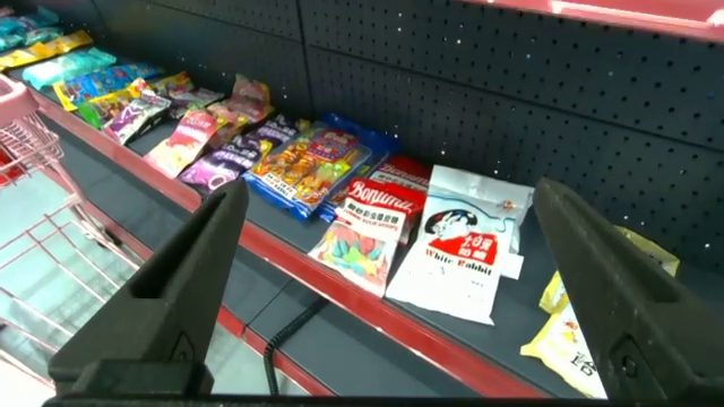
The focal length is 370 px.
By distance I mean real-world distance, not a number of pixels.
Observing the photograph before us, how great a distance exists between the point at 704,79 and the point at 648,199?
0.575 feet

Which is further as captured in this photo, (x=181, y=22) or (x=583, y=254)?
(x=181, y=22)

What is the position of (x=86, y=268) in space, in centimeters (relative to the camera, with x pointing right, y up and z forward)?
(-87.3, -20.4, 117.2)

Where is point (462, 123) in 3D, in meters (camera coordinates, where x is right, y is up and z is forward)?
(0.167, 0.134, 0.625)

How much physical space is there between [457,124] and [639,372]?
1.923ft

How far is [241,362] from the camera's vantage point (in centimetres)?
96.1

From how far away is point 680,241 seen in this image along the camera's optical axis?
1.767 ft

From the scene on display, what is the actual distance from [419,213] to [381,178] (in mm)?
121

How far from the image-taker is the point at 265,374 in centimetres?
93.2

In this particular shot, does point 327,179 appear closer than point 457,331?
No

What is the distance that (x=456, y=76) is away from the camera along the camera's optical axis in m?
0.577

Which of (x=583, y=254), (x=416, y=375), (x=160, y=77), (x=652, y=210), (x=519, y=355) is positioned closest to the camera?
(x=583, y=254)

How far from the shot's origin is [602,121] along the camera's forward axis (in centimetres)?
50.3

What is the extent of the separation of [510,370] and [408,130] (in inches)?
16.82

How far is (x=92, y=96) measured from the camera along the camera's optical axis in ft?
2.918

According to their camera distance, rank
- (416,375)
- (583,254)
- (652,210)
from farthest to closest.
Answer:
1. (416,375)
2. (652,210)
3. (583,254)

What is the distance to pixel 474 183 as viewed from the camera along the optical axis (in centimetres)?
56.8

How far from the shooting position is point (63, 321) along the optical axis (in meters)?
1.060

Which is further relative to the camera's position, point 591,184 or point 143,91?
point 143,91

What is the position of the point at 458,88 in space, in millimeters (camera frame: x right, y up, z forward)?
(152, 182, 588)

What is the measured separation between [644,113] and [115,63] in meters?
1.255

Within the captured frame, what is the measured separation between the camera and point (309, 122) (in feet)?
2.560

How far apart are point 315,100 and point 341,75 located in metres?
0.104
